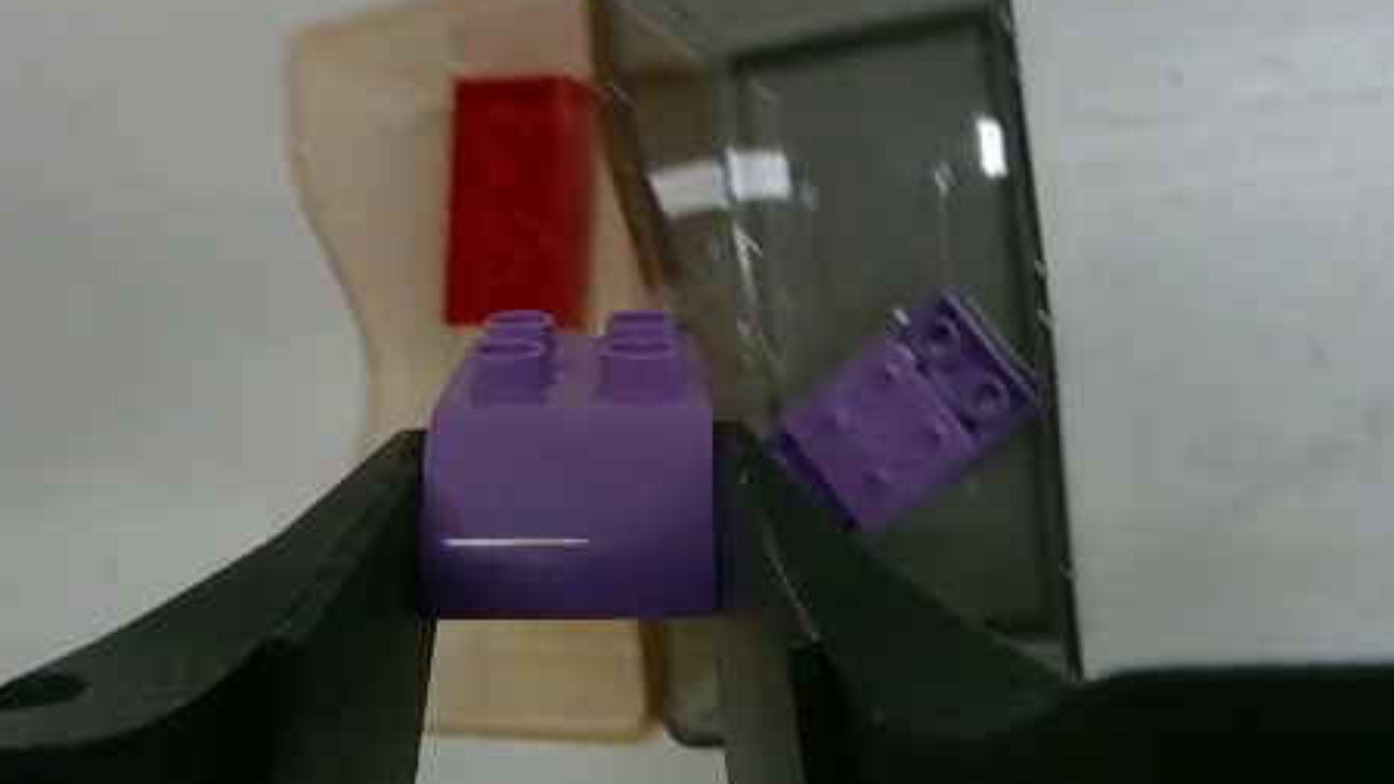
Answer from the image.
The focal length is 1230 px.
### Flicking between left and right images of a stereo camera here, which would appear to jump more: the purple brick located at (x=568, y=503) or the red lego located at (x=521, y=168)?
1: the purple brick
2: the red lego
1: the purple brick

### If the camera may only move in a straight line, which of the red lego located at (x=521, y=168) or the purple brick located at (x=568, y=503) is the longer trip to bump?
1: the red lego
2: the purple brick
1: the red lego

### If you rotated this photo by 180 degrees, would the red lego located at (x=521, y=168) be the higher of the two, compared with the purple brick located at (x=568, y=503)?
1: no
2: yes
1: no

